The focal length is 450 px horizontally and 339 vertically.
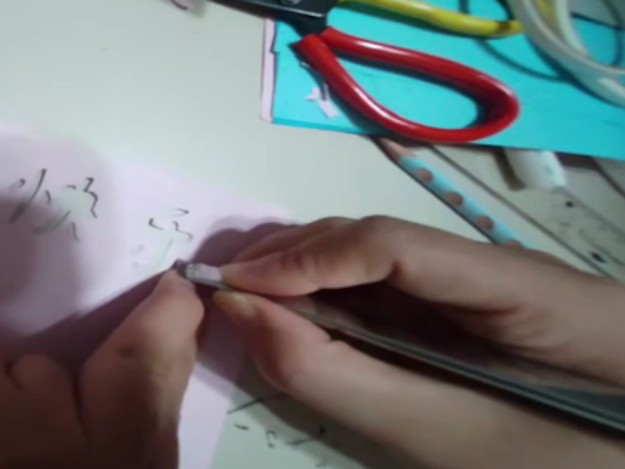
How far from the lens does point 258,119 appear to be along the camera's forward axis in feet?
0.591

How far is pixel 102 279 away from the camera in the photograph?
14.4cm

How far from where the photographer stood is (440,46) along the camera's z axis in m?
0.220

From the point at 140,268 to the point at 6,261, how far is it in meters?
0.046

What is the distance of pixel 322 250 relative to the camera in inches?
5.43

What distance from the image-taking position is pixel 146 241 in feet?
0.502

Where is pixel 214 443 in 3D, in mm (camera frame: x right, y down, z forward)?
(-32, 88, 168)

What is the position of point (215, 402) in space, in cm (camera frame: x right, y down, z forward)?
(-3.1, 7.3, 16.8)

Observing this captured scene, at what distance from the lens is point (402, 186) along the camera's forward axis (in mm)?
221

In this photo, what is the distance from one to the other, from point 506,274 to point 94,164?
108 mm

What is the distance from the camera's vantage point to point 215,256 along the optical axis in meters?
0.168

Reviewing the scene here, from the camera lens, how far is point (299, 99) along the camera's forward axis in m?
0.188

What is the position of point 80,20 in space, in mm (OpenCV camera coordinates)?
(-71, -101, 133)

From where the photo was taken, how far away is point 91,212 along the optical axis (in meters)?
0.139
